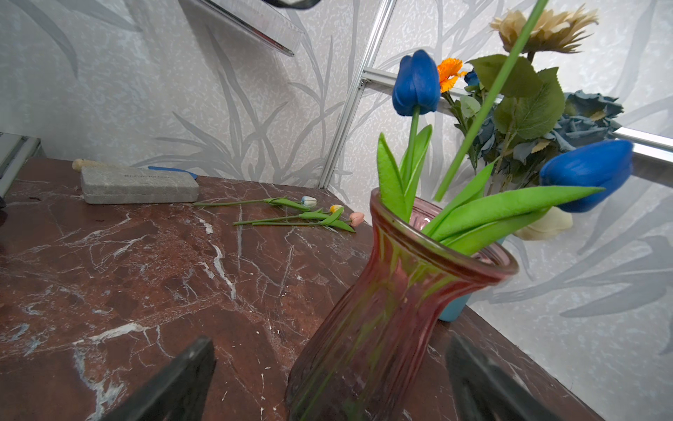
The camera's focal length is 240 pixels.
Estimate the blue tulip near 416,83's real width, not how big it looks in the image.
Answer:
3.3 centimetres
